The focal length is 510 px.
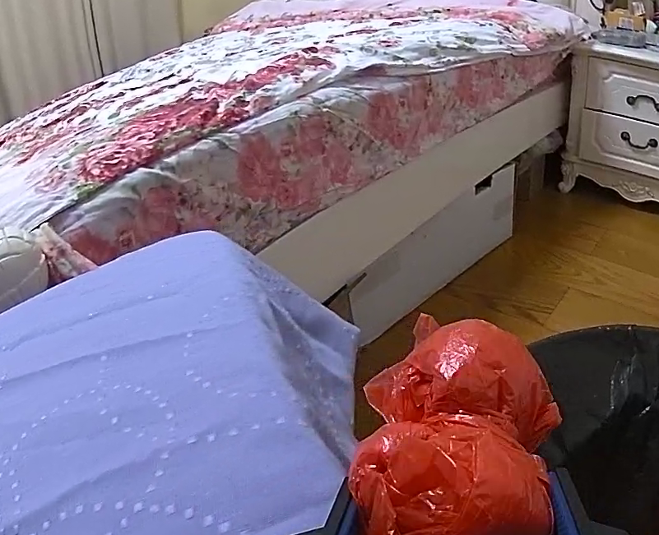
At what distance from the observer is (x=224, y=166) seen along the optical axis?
680 mm

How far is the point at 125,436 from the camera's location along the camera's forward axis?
0.194 m

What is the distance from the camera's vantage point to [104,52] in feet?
8.582

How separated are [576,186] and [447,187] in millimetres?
832

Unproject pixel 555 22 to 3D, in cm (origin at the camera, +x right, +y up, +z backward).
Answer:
(61.4, 77.2, -128.7)

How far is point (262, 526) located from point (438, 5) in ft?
5.724

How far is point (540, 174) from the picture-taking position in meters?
1.661

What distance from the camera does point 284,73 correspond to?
2.631ft

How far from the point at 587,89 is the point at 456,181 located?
2.332ft

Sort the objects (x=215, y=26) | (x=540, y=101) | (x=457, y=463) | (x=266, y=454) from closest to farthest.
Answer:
(x=457, y=463) < (x=266, y=454) < (x=540, y=101) < (x=215, y=26)

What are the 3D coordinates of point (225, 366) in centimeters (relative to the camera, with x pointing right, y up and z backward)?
(-4.7, -4.1, -21.8)

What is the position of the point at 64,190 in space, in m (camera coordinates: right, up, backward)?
(-0.328, 0.106, -0.555)

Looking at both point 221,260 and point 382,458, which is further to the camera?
point 221,260

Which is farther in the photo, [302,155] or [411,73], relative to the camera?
[411,73]

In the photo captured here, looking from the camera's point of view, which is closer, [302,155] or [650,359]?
[650,359]

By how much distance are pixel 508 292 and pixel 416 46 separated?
666mm

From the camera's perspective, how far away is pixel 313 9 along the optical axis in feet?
6.512

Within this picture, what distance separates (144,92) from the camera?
39.20 inches

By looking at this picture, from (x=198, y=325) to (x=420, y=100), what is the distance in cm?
82.9

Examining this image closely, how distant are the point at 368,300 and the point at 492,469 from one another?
101.5 cm

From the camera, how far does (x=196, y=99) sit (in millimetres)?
738

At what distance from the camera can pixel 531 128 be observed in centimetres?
139.8

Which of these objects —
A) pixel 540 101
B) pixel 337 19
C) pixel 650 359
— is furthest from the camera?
pixel 337 19
